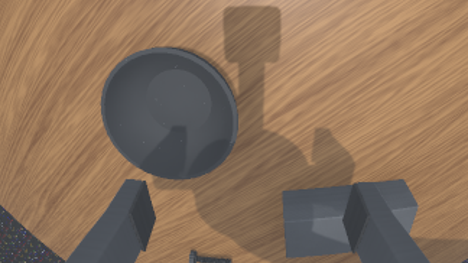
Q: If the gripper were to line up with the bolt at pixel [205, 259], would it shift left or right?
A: left
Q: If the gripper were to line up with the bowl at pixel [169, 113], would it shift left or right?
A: left
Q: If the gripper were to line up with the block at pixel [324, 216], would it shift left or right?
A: right
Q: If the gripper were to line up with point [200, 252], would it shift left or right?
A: left
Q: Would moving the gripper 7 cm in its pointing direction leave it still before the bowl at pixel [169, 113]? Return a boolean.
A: true
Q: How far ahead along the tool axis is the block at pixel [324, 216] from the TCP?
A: ~6.3 cm
